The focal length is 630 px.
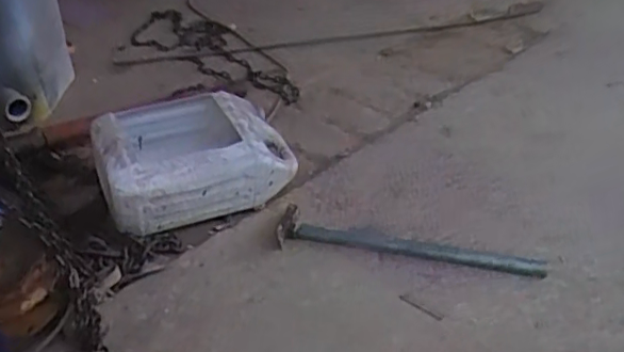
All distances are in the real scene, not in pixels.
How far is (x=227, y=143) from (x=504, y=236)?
51.2 centimetres

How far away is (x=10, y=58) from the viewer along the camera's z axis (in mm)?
1463

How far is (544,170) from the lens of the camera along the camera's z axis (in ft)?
4.132

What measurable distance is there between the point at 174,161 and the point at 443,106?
2.067ft

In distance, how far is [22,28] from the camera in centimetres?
159.0

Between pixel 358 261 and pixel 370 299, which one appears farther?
pixel 358 261

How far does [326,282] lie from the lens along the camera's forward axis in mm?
1064

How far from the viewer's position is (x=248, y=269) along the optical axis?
1.042 meters

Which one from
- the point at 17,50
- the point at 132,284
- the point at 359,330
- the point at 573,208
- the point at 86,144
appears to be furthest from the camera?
the point at 17,50

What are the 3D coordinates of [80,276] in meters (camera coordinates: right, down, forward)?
(-0.372, 0.162, 1.012)

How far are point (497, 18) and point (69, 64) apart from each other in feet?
3.986

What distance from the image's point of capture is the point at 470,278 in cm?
103.4

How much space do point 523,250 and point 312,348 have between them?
0.434m

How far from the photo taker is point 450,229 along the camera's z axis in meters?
1.108

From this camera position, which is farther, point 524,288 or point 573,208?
point 573,208

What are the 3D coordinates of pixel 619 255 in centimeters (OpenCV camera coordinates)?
(51.2, 13.2, 104.9)

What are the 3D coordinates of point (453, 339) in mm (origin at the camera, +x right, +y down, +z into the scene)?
(210, 243, 937)

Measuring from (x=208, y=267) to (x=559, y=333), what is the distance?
0.562m

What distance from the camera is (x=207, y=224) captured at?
1.167 m

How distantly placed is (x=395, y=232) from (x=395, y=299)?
18.2cm

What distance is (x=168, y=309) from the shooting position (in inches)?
40.11

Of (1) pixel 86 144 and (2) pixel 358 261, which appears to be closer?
(2) pixel 358 261

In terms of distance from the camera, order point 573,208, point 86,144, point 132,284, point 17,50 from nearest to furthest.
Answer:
1. point 132,284
2. point 573,208
3. point 86,144
4. point 17,50
